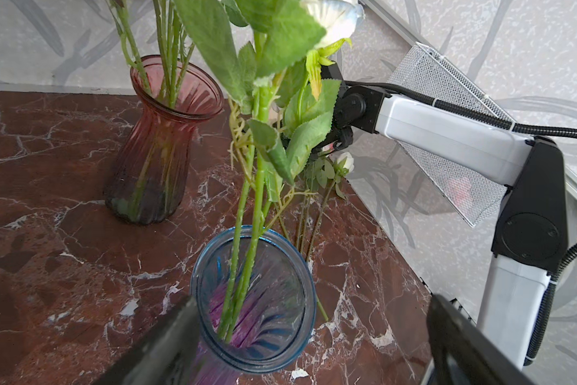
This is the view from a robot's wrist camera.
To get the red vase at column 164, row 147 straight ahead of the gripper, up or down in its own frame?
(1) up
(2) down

2

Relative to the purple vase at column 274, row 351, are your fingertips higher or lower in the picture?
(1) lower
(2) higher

2

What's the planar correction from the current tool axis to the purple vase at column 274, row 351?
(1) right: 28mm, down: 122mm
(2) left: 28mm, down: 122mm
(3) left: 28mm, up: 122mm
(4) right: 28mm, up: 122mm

2

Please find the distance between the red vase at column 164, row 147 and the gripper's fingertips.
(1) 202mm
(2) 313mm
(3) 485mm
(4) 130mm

2

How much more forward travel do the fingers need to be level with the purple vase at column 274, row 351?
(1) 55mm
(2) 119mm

1

